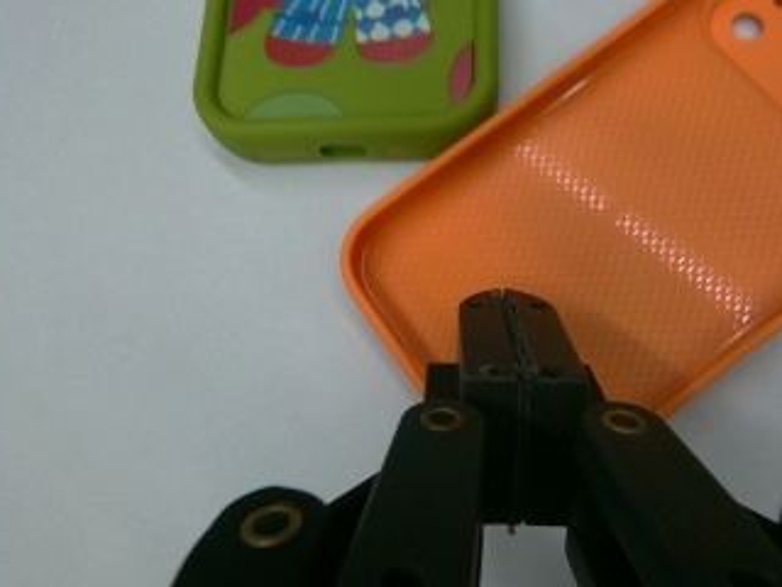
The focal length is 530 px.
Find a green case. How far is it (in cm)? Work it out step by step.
Pixel: (336, 79)
Edges: (196, 80), (494, 80)
Span in pixels = 494 − 196 = 298 px
True span ≈ 7.4 cm
Depth = focal length × true span ÷ span in pixels = 530 × 7.4 ÷ 298 = 13.2 cm
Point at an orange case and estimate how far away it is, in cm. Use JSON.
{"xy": [656, 199], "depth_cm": 12.2}
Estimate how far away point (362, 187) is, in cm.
13.3
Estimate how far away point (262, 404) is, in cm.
12.4
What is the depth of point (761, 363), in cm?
11.2
